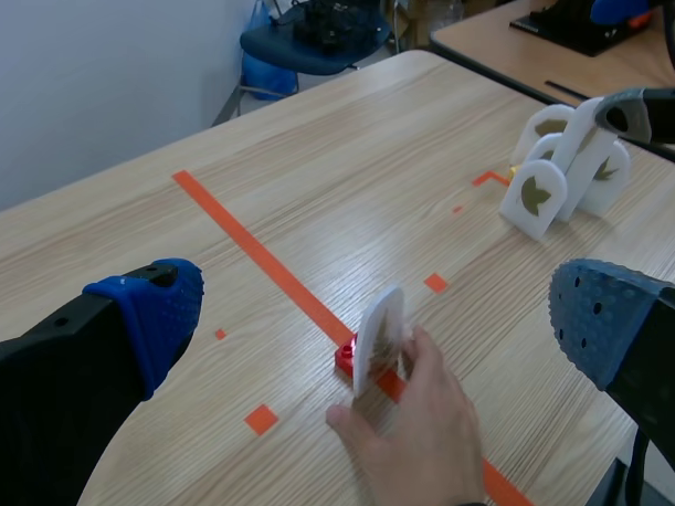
Report the depth value at the surface at (x=103, y=75).
1190 mm
quick q: the surface at (x=49, y=344) under 50 mm from the cam?
no
Is it the case that the surface at (x=244, y=372) is closer to the camera than the surface at (x=159, y=85)?
yes
How far off is the surface at (x=582, y=421) from whoever took this picture?
352 mm
Who is nearer to the camera, the surface at (x=467, y=355) or the surface at (x=23, y=213)?
the surface at (x=467, y=355)
How far is the surface at (x=23, y=213) to the surface at (x=159, y=85)?
1083 mm
